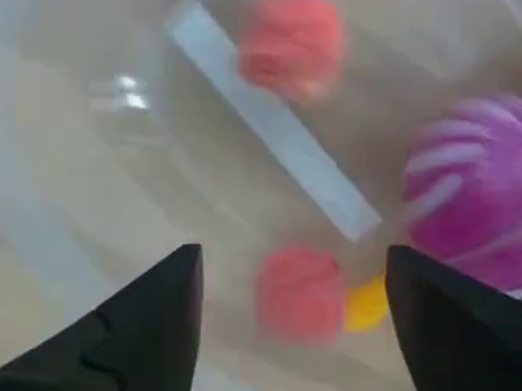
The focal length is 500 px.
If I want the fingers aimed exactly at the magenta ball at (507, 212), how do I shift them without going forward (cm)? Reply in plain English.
Relative to where the gripper currently aims, the magenta ball at (507, 212) lies 4.7 centimeters right and 0.8 centimeters up.
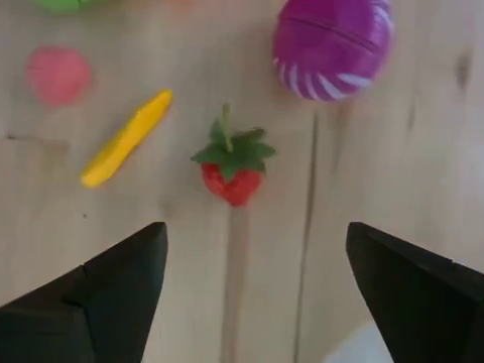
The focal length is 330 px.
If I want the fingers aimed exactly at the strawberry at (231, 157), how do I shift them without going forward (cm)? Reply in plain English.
Relative to where the gripper currently aims, the strawberry at (231, 157) lies 1.3 centimeters left and 1.1 centimeters up.
